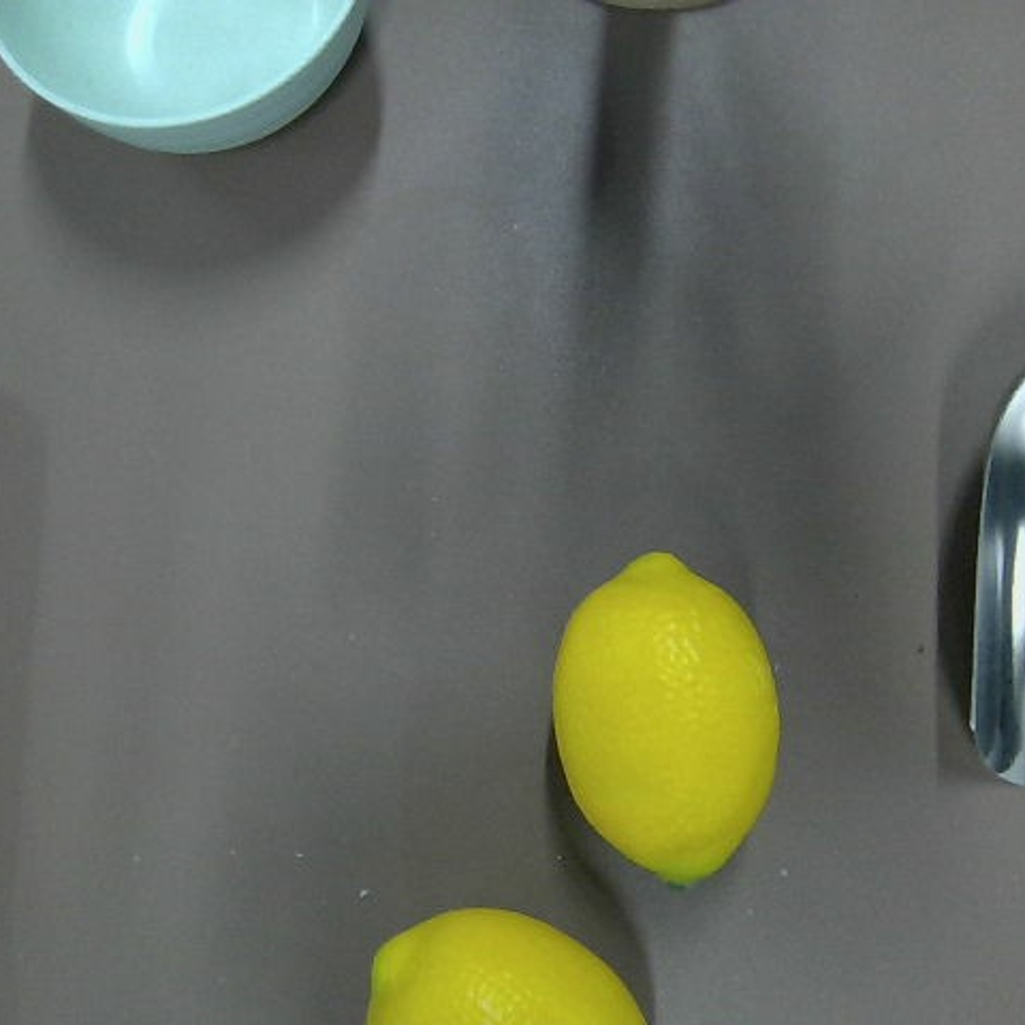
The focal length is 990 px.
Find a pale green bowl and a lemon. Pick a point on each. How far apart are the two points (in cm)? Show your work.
Pale green bowl: at (174, 75), depth ≈ 36.9 cm
Lemon: at (663, 699), depth ≈ 26.4 cm
Offset across the image ≈ 26.7 cm
Depth offset = 36.9 - 26.4 = 10.5 cm
Total distance = sqrt(offset across the image^2 + depth offset^2) = sqrt(26.7^2 + 10.5^2) = 28.7 cm
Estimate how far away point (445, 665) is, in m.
0.332
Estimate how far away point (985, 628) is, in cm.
30.6
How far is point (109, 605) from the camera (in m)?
0.345
